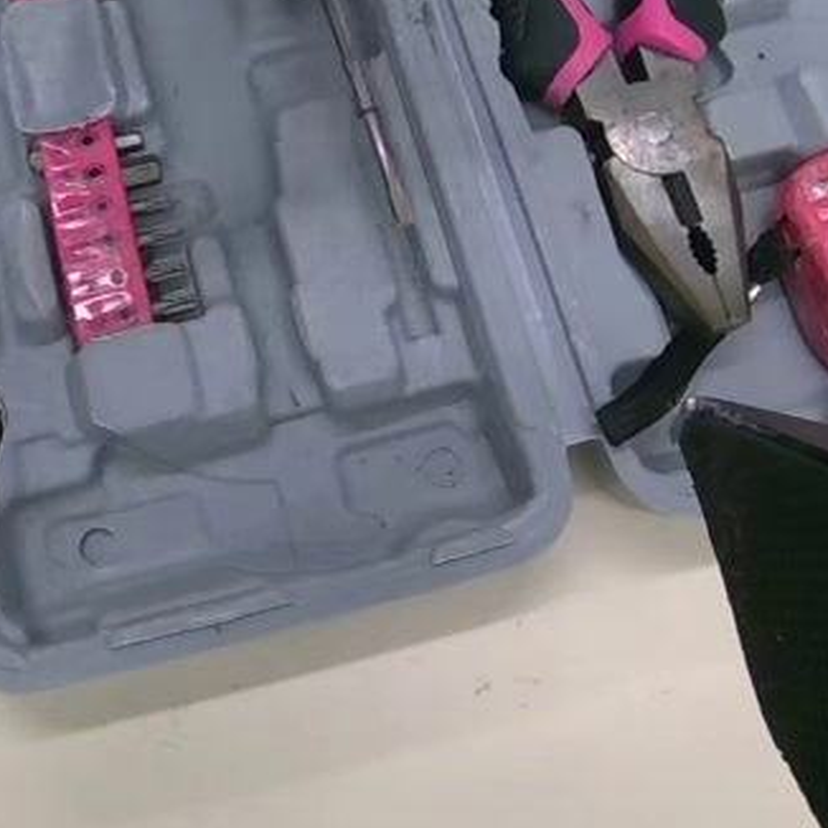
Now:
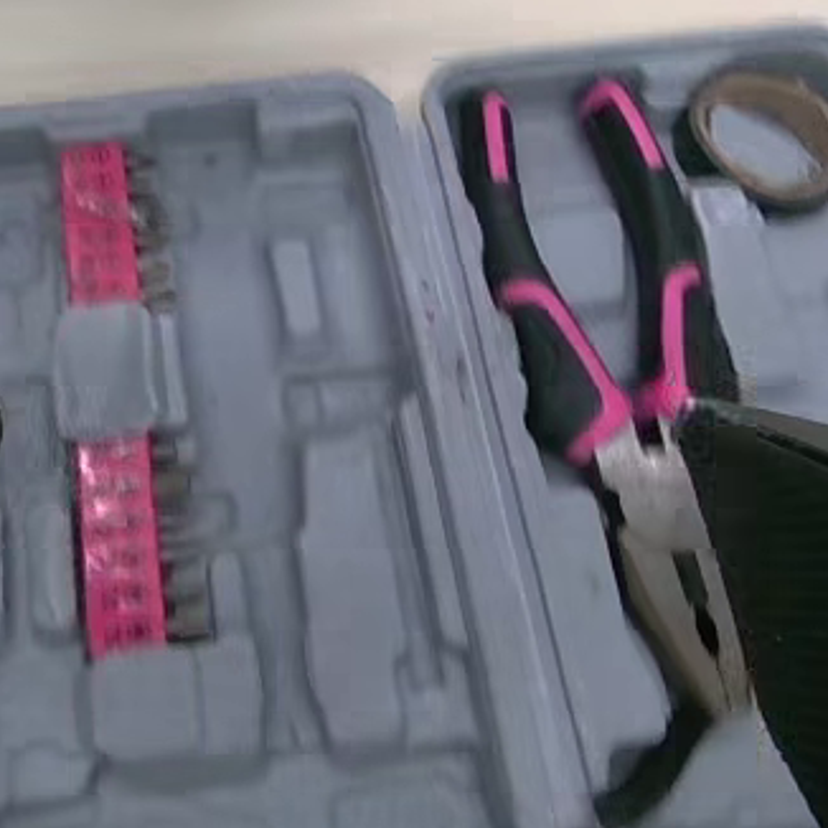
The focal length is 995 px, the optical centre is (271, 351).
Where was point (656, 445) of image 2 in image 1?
[639, 75]
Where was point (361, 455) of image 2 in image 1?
[335, 122]
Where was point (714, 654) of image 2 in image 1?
[712, 272]
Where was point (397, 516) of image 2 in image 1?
[376, 176]
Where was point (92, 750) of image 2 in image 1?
[92, 433]
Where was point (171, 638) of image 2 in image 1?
[158, 317]
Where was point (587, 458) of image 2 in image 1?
[568, 94]
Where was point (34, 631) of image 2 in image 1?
[19, 326]
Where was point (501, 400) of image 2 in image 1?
[474, 44]
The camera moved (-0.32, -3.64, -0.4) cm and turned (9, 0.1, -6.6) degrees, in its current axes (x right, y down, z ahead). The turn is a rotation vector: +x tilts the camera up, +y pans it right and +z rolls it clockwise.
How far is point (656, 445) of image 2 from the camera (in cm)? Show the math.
Same point in image 1: (639, 75)
Lens distortion: small
Corrected for the turn = (639, 75) rotated by (-9, -0.1, 6.6) degrees = (647, 280)
Parallax in y = 280 - 445 = -165 px
Pixels from centre = 280 - 351 = -71 px
Depth = (focal length * move down - pixels from centre * move ahead) / parallax = (995 * (-3.64) - (-71) * (-0.4)) / (-165) = (-3621.8 - 28.4) / (-165) = -3650.2 / (-165) = 22.1 cm
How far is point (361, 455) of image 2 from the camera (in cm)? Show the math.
Same point in image 1: (335, 122)
Lens distortion: small
Corrected for the turn = (335, 122) rotated by (-9, -0.1, 6.6) degrees = (348, 290)
Parallax in y = 290 - 455 = -165 px
Pixels from centre = 290 - 351 = -61 px
Depth = (focal length * move down - pixels from centre * move ahead) / parallax = (995 * (-3.64) - (-61) * (-0.4)) / (-165) = (-3621.8 - 24.4) / (-165) = -3646.2 / (-165) = 22.1 cm
